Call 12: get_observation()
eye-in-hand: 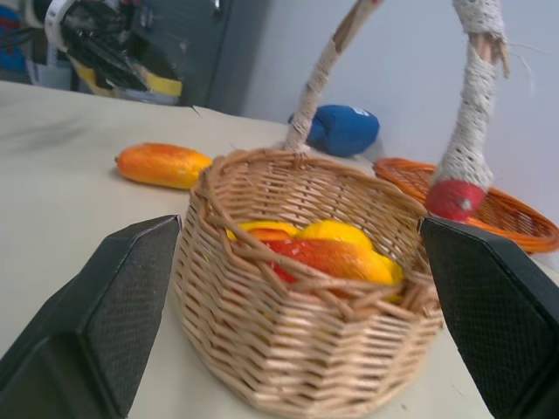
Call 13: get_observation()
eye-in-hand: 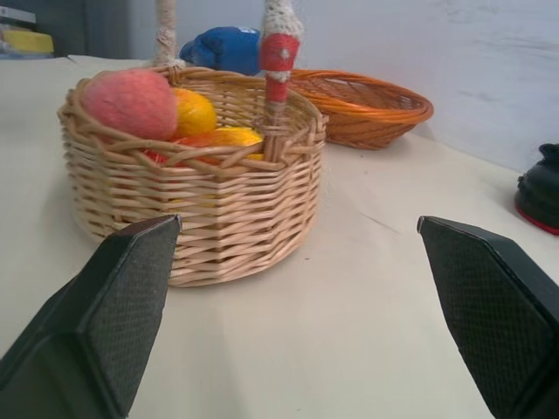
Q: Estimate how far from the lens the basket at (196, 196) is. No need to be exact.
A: ~193 mm
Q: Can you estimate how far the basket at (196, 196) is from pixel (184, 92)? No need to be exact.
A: ~160 mm
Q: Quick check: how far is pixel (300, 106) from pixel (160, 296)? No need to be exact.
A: ~262 mm
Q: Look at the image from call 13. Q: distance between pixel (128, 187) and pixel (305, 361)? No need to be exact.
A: ~142 mm
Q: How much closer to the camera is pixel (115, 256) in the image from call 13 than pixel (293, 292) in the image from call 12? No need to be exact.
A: 94 mm
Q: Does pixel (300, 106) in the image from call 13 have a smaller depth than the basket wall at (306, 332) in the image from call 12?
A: no
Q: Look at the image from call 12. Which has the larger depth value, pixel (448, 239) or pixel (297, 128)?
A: pixel (297, 128)
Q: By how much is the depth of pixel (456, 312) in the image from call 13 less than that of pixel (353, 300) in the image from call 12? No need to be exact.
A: 82 mm
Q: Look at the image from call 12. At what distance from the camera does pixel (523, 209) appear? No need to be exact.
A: ~568 mm
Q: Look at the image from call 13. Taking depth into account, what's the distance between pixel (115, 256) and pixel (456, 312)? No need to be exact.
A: ~76 mm
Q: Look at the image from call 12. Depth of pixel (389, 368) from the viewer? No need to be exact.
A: ~192 mm
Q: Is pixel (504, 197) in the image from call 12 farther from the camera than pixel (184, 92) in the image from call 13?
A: yes
